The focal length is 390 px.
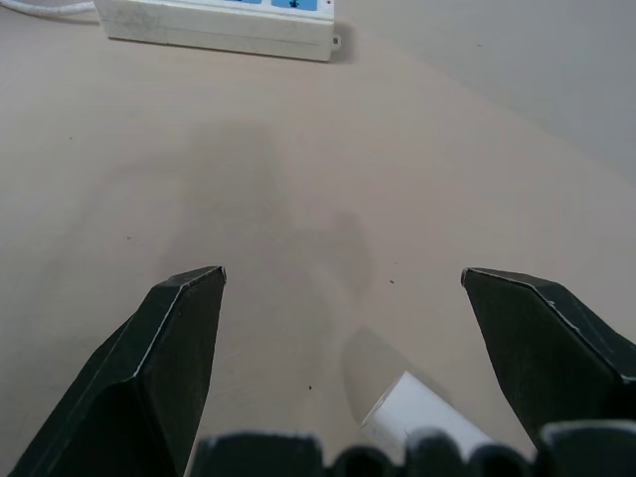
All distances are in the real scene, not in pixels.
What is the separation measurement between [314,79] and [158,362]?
0.274 meters

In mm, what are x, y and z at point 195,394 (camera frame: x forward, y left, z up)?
(78, 23, -31)

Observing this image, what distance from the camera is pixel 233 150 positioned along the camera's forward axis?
24.2 centimetres

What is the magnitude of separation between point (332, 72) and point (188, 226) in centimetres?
17.6

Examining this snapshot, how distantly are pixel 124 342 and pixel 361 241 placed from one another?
0.534 feet

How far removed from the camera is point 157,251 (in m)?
0.197

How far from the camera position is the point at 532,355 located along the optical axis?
7.5 centimetres

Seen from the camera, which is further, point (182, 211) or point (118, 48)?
point (118, 48)

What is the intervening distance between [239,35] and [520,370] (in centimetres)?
28.5

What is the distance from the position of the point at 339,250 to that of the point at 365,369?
2.48 inches

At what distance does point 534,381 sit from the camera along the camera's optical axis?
2.93 inches

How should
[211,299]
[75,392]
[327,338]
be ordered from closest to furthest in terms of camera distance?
[75,392]
[211,299]
[327,338]

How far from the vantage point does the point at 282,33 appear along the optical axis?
283mm

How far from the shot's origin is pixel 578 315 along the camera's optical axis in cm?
6.7

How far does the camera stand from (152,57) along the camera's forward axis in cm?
28.1

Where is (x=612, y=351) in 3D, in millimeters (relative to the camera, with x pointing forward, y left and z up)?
(61, -47, -18)

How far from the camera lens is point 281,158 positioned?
24.4 centimetres

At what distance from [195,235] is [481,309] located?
0.495ft

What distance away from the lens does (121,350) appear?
0.203 ft

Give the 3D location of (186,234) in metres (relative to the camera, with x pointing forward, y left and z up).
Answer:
(0.205, 0.066, 0.002)

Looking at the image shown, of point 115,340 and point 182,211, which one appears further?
point 182,211

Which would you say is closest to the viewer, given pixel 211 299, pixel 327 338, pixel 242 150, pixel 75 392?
pixel 75 392

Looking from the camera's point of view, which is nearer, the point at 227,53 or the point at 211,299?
the point at 211,299
